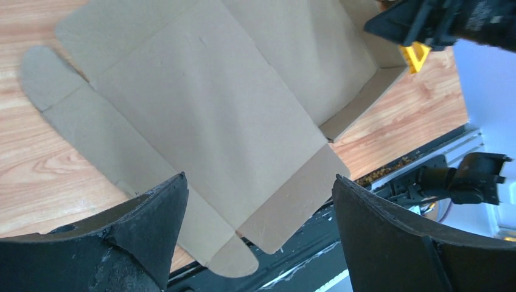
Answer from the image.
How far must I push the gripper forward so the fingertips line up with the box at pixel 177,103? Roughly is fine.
Estimated 18 cm.
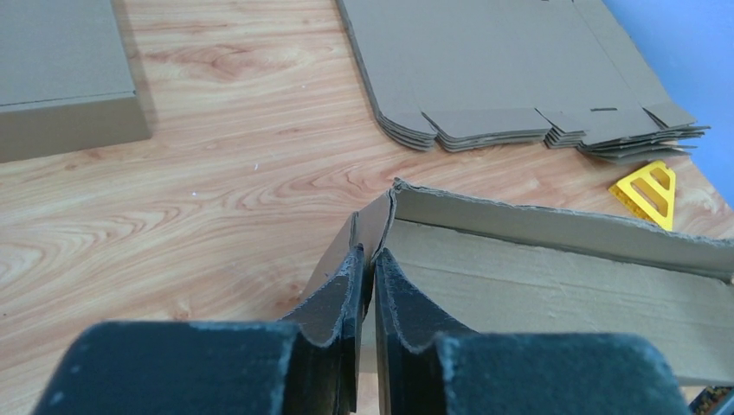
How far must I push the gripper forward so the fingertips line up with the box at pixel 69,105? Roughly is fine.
Estimated 16 cm.
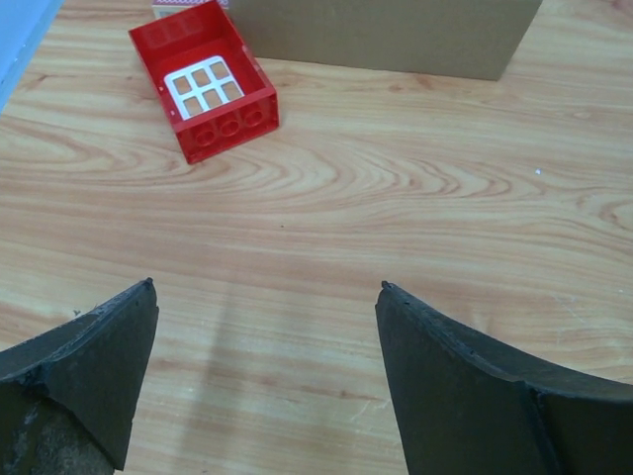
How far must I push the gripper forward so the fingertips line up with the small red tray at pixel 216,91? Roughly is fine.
Estimated 18 cm.
